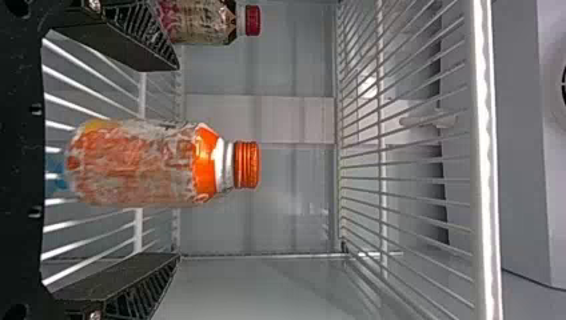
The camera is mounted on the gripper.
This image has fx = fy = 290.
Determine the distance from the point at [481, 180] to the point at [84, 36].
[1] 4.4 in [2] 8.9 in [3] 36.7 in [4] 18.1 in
[2]
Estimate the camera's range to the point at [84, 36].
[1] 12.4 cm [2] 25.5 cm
[1]
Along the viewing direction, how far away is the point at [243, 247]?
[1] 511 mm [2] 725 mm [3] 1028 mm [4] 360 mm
[1]
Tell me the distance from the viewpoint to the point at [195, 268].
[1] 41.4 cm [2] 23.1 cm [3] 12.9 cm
[1]
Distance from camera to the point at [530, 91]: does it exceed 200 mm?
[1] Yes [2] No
[1]
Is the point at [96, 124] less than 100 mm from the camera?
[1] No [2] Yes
[1]
